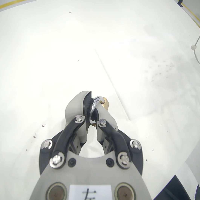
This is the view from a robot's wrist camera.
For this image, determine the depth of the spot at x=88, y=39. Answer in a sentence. The depth of the spot at x=88, y=39 is 23 cm.
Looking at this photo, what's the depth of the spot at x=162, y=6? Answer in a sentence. Along the camera's viewing axis, the spot at x=162, y=6 is 36 cm out.
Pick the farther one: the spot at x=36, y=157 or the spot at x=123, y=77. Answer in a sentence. Of the spot at x=36, y=157 and the spot at x=123, y=77, the camera is farther from the spot at x=123, y=77.
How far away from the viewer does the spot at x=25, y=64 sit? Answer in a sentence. The distance between the lens and the spot at x=25, y=64 is 18 cm.
